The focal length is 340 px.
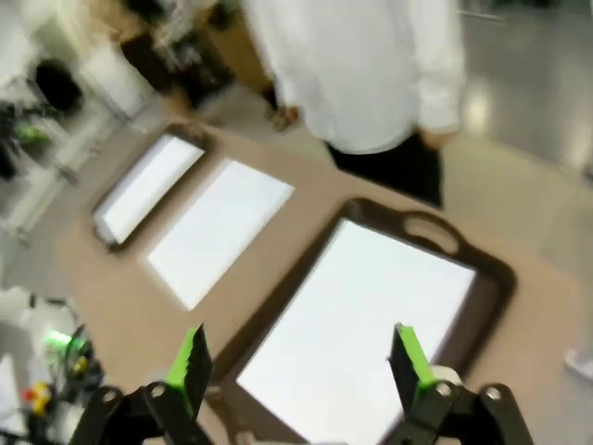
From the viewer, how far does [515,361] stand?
0.327 meters

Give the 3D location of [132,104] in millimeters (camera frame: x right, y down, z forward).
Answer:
(-2042, -1573, 3594)

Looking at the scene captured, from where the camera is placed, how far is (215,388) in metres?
0.445

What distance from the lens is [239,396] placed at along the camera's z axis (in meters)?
0.432

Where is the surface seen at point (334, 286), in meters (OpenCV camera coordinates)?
(0.052, 0.078, 0.473)

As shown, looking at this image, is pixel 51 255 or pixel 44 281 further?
pixel 51 255

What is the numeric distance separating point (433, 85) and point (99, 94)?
4054 mm

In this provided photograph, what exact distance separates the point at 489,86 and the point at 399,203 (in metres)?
1.884

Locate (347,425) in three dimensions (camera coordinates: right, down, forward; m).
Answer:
(0.061, 0.238, 0.359)

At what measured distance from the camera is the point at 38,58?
8.415 ft

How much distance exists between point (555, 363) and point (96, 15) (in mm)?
2514

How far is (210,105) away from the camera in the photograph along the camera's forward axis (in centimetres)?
288.7

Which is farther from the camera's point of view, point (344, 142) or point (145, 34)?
point (145, 34)

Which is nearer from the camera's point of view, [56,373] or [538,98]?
[56,373]

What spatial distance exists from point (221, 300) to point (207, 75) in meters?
2.846

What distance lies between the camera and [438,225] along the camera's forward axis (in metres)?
0.432

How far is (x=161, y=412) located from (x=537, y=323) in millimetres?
434

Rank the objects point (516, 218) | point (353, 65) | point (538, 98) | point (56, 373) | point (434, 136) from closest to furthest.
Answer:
point (353, 65) < point (434, 136) < point (56, 373) < point (516, 218) < point (538, 98)

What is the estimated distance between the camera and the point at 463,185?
1519mm

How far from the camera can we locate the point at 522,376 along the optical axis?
313 mm

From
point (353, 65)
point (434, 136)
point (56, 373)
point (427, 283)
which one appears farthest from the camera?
point (56, 373)

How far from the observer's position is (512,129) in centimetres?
156.3

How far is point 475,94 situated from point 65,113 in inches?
156.09
